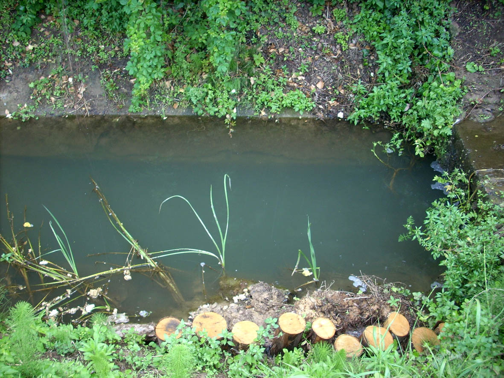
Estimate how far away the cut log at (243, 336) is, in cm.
261.1
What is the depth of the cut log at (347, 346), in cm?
255.1
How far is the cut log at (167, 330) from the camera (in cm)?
271.9
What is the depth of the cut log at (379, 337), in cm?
259.2
